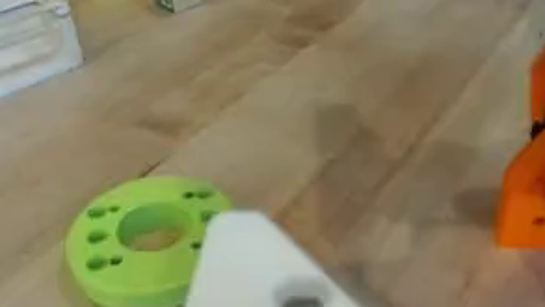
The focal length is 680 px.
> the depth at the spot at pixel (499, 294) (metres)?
Approximately 0.352 m
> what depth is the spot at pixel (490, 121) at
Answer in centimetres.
Approximately 47.3 cm
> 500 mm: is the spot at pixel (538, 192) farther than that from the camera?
No
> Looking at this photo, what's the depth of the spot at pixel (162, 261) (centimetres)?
Approximately 36.2 cm
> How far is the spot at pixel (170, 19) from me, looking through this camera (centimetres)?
Approximately 60.7 cm
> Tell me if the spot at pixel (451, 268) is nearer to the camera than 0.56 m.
Yes
